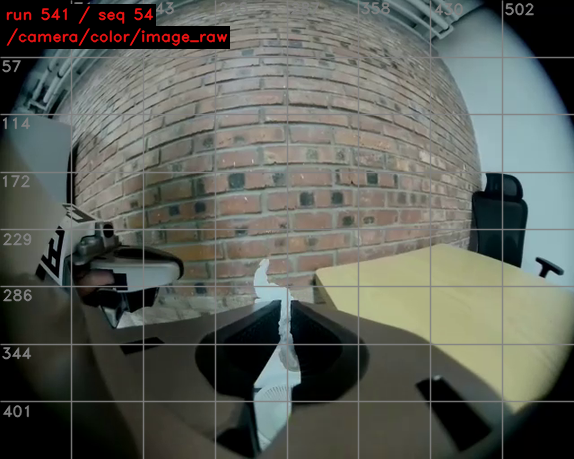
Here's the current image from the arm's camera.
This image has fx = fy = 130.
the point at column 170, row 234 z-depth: 31.6 cm
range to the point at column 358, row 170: 33.6 cm
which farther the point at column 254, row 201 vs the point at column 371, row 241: The point at column 371, row 241
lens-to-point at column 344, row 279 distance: 28.8 cm
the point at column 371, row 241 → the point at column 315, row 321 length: 39.4 cm
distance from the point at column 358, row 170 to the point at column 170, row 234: 56.7 cm
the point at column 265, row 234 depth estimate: 34.8 cm
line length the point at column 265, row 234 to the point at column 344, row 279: 22.2 cm
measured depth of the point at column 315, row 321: 7.4 cm
